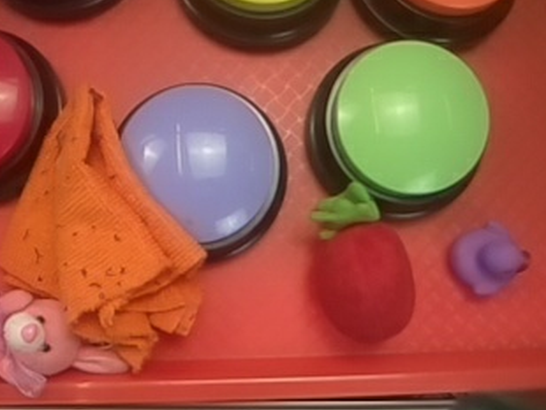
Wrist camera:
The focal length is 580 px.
Q1. Which one is closer up, the strawberry at x=365, y=277 or the point at x=173, y=21? Use a full sentence. It may not be in the frame, in which case answer 'missing'.
A1. Comparing how far the strawberry at x=365, y=277 and the point at x=173, y=21 are from the camera, the nearer is the strawberry at x=365, y=277.

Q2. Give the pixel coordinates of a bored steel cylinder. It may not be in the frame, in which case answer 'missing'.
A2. missing

Q3. The point at x=256, y=13 from the point at x=446, y=173, distance? Use a full sentence.
A3. distance from the point at x=256, y=13 to the point at x=446, y=173 is roughly 11.6cm

